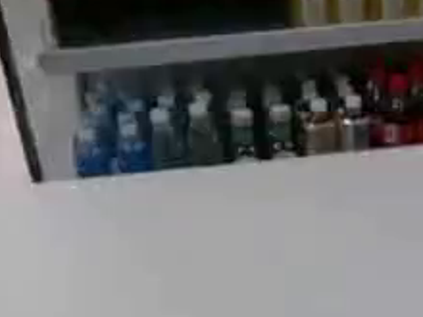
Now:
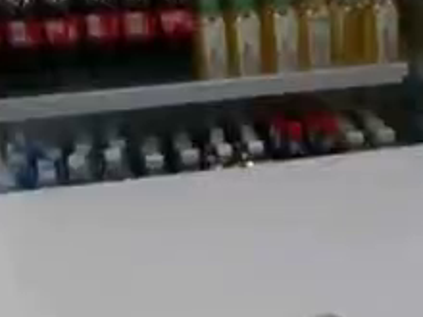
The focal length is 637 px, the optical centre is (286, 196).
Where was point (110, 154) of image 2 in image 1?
[194, 109]
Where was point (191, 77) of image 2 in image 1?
[285, 24]
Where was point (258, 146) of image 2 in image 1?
[355, 102]
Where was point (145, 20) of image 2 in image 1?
out of view
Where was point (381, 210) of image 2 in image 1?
out of view
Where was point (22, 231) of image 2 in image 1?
[92, 240]
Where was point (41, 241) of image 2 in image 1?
[115, 257]
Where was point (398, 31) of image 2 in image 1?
out of view
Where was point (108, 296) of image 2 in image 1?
out of view
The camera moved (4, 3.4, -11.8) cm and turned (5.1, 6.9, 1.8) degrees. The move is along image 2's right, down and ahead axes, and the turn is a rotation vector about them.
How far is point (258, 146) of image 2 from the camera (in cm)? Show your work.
In image 1: (355, 102)
Lens distortion: small
Corrected for the turn = (355, 102) rotated by (-5.1, -6.9, -1.8) degrees = (276, 159)
Disparity in x = 276 - 258 = 18 px
Pixels from centre = 276 - 286 = -10 px
Depth = (focal length · move right - pixels from centre · move ahead) / disparity = (637 · 4 - (-10) · (-11.8)) / 18 = (2548 - 118) / 18 = 2430 / 18 = 135.0 cm
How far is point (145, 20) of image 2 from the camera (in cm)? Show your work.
In image 1: out of view, so can't triangulate
Depth ≈ 121.6 cm
